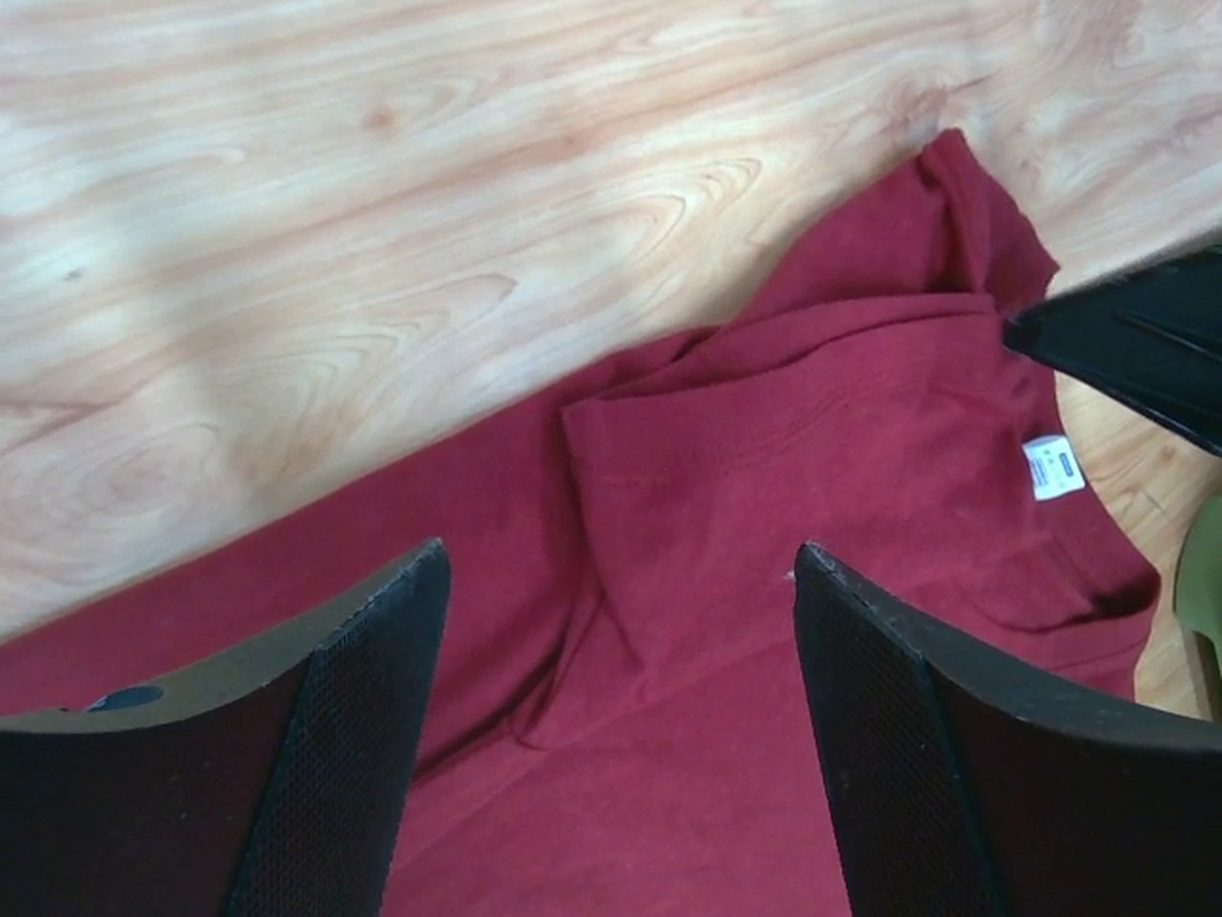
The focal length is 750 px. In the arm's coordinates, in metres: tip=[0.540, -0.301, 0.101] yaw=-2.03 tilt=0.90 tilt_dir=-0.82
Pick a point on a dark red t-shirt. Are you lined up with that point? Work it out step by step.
Dark red t-shirt: at (621, 765)
Going straight down, the gripper lands at: (518, 524)
Offset right in the image ≈ 0.037 m
Offset up in the image ≈ -0.081 m
Image right, in the arm's axes = (cos(yaw), sin(yaw)) = (cos(-2.03), sin(-2.03)) = (-0.443, -0.896)
Image up, in the arm's axes = (-sin(yaw), cos(yaw)) = (0.896, -0.443)
Move = offset right * image right + offset up * image up = 0.037 * (-0.443, -0.896) + (-0.081) * (0.896, -0.443) = (-0.089, 0.003) m
New position = tip + move = (0.540, -0.301) + (-0.089, 0.003) = (0.451, -0.298) m
Length of the move = sqrt((-0.089)^2 + 0.003^2) = 0.089 m
Lined up (within 0.02 m)? 0.089 >= 0.02, so no
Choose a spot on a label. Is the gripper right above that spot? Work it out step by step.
Label: at (1051, 453)
Going straight down, the gripper lands at: (518, 524)
Offset right in the image ≈ 0.214 m
Offset up in the image ≈ 0.019 m
Image right, in the arm's axes = (cos(yaw), sin(yaw)) = (cos(-2.03), sin(-2.03)) = (-0.443, -0.896)
Image up, in the arm's axes = (-sin(yaw), cos(yaw)) = (0.896, -0.443)
Move = offset right * image right + offset up * image up = 0.214 * (-0.443, -0.896) + 0.019 * (0.896, -0.443) = (-0.078, -0.200) m
New position = tip + move = (0.540, -0.301) + (-0.078, -0.200) = (0.462, -0.501) m
Length of the move = sqrt((-0.078)^2 + (-0.200)^2) = 0.215 m
Lined up (within 0.02 m)? 0.215 >= 0.02, so no
